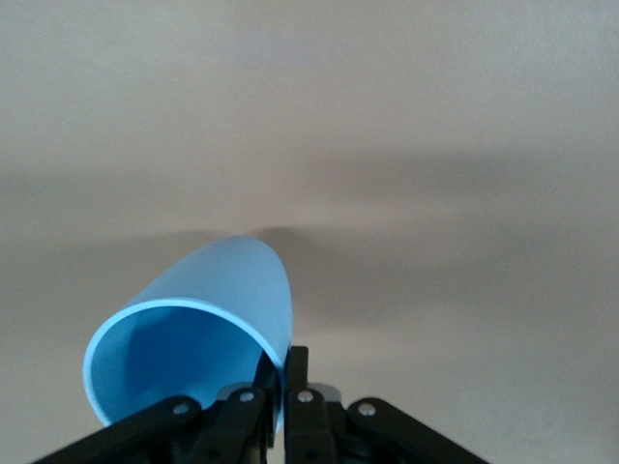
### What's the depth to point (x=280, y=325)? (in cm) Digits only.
15.6

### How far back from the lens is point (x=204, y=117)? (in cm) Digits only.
24.2

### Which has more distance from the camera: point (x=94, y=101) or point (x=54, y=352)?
point (x=54, y=352)

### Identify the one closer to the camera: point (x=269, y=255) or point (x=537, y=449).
point (x=269, y=255)

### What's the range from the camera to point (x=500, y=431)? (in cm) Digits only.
34.7

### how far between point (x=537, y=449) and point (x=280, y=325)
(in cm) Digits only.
34.8

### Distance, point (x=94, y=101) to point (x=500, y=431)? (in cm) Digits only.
42.9

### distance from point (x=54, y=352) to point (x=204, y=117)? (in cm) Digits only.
22.6

